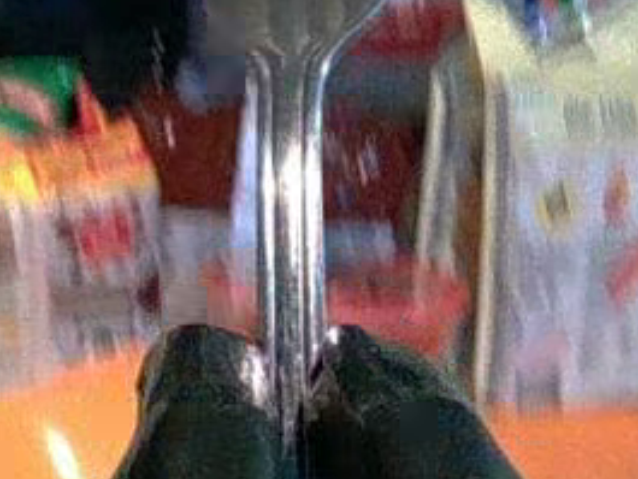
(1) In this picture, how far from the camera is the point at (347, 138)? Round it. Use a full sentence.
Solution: The camera is separated from the point at (347, 138) by 53 centimetres.
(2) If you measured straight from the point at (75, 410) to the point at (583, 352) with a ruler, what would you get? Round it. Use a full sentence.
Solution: The point at (75, 410) and the point at (583, 352) are 26 centimetres apart.
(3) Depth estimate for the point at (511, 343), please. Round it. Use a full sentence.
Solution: The point at (511, 343) appears at a camera distance of 49 centimetres.
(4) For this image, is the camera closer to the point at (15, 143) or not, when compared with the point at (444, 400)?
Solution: No.
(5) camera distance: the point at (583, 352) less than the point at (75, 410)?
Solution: No.
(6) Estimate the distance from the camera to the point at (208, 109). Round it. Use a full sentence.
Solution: The z-distance from the camera to the point at (208, 109) is 52 centimetres.
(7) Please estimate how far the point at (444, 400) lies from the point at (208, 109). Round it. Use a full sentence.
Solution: In the real scene, the point at (444, 400) and the point at (208, 109) are separated by 46 centimetres, point to point.
